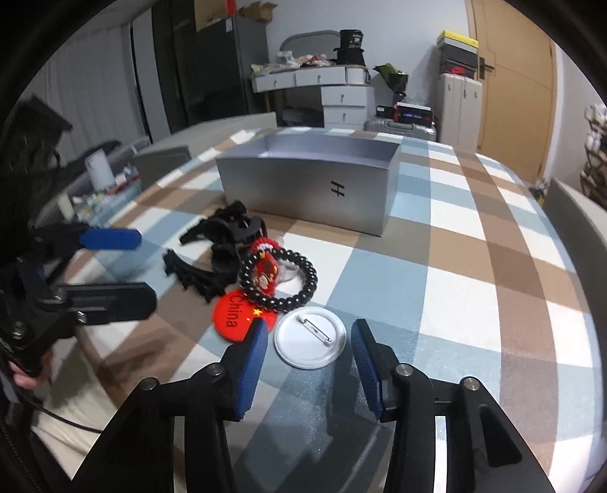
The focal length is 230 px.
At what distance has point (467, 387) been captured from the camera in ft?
0.198

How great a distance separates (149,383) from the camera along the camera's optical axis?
0.202 feet

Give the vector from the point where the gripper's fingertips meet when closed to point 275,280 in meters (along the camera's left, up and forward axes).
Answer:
(0.025, 0.025, 0.028)

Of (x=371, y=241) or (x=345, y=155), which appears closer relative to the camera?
(x=371, y=241)

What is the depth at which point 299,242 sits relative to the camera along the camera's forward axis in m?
0.204

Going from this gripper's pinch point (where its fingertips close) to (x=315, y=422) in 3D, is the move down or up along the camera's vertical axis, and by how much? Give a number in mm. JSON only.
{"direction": "down", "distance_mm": 44}

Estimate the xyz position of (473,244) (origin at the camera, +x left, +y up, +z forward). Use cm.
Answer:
(-15.8, 1.9, 18.6)

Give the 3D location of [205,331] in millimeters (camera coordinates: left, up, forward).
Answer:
(71, -46, 142)

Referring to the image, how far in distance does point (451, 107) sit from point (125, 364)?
179.6 centimetres

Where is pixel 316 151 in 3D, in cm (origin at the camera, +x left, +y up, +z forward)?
(-0.8, 14.0, 26.9)

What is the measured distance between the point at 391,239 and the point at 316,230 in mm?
69

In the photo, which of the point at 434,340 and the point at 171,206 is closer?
the point at 434,340

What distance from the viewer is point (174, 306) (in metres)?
0.159

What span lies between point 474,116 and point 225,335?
1.775 meters

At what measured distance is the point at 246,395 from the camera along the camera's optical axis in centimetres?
7.2

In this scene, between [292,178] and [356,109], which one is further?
[356,109]

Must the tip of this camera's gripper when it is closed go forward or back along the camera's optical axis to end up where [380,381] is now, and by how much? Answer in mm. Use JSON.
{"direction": "back", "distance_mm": 58}

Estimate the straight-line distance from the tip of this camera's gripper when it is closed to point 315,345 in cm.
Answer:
1.1

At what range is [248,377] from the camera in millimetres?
79

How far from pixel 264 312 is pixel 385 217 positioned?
129 millimetres

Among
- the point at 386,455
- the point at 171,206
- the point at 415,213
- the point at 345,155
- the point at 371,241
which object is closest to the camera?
the point at 386,455

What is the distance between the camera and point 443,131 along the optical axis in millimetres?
1203

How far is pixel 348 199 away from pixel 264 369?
0.477ft

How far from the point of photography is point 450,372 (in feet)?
0.352

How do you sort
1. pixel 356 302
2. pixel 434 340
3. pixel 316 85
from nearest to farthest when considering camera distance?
pixel 434 340 → pixel 356 302 → pixel 316 85

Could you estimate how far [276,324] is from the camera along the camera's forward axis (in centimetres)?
14.3

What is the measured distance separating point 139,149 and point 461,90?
90.30 inches
